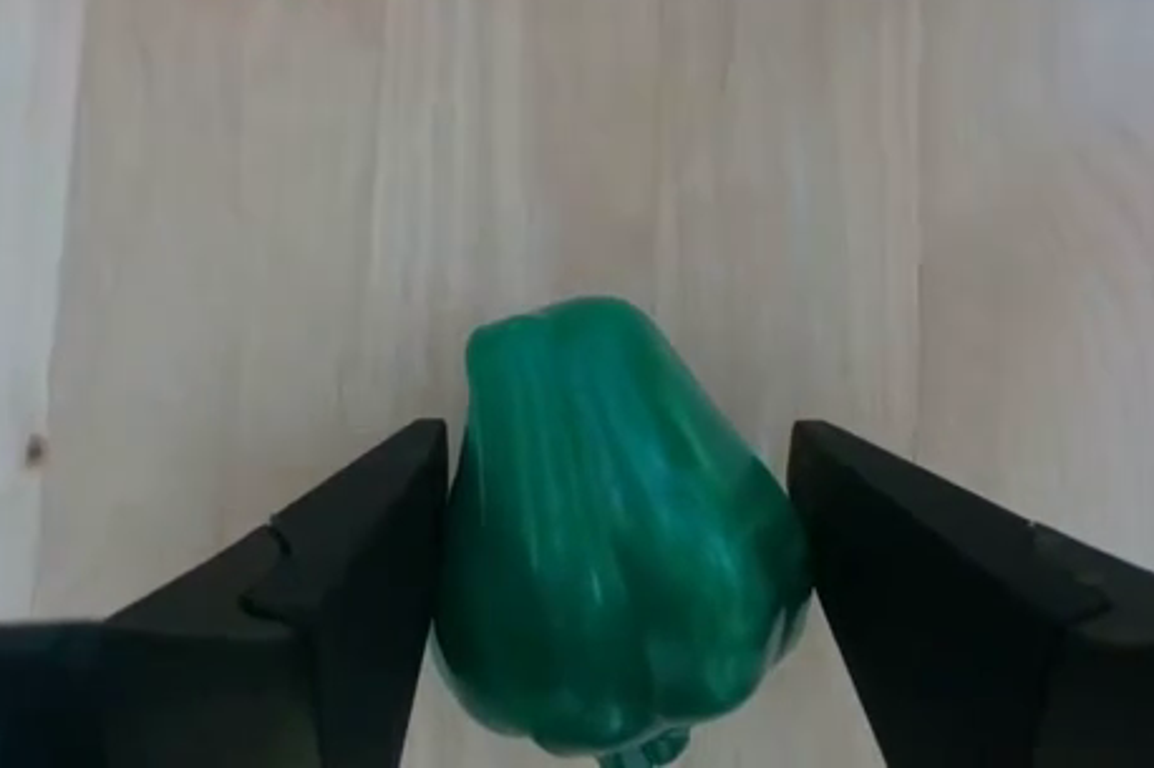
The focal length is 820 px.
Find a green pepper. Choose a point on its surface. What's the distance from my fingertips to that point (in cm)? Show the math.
Where the fingertips would meet: at (631, 465), depth ≈ 11.0 cm
Green pepper: at (626, 592), depth ≈ 8.6 cm
Forward = object depth - fingertip depth = 8.6 - 11.0 = -2.4 cm
Right of the fingertips ≈ -0.3 cm
Down from the fingertips ≈ 0.9 cm
Total distance = sqrt(forward^2 + right^2 + down^2) = sqrt((-2.4)^2 + (-0.3)^2 + 0.9^2) = 2.6 cm
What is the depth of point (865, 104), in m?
0.143
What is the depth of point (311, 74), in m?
0.133
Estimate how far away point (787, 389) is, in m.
0.137
